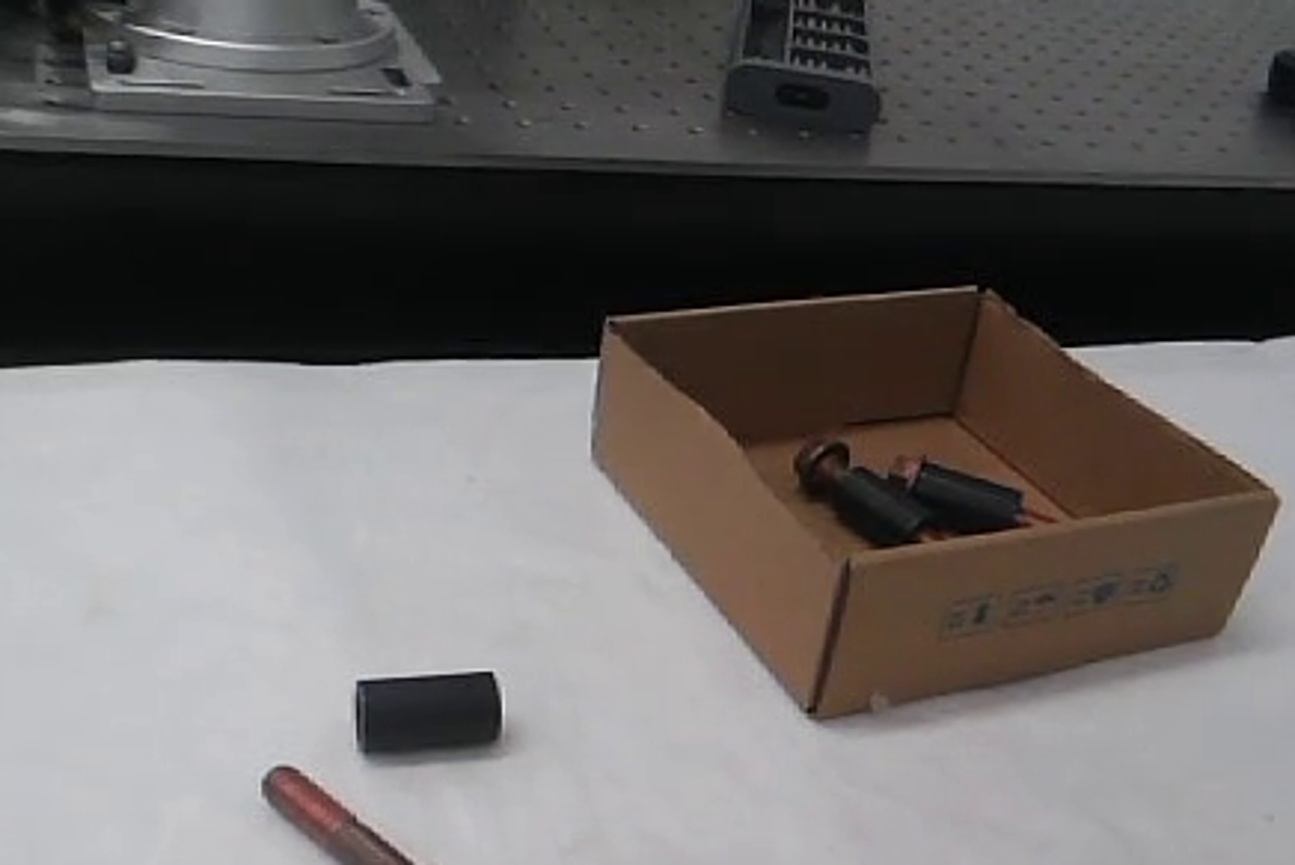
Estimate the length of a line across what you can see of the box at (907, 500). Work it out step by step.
Actual size: about 17.7 cm
Endpoints: (648, 522), (1249, 473)
Size in the image = sqrt((1249 - 648)^2 + (522 - 473)^2) = 603 px
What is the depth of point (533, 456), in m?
0.478
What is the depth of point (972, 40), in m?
0.824
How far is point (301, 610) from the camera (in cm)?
39.1
